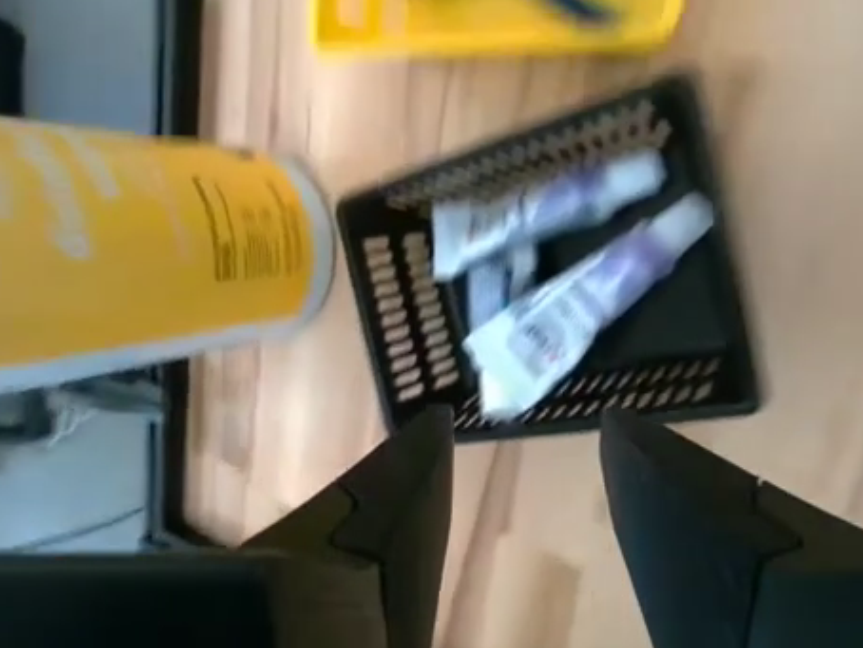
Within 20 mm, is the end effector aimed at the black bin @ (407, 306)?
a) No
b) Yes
a)
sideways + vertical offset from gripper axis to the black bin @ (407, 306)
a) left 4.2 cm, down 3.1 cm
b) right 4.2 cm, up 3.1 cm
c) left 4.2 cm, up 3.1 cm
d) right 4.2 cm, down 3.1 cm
a)
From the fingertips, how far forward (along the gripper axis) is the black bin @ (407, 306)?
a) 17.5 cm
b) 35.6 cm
a)
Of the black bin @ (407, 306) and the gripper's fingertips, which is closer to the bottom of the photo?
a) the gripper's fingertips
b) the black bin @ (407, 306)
a)
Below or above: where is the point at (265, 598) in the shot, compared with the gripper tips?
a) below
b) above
a)
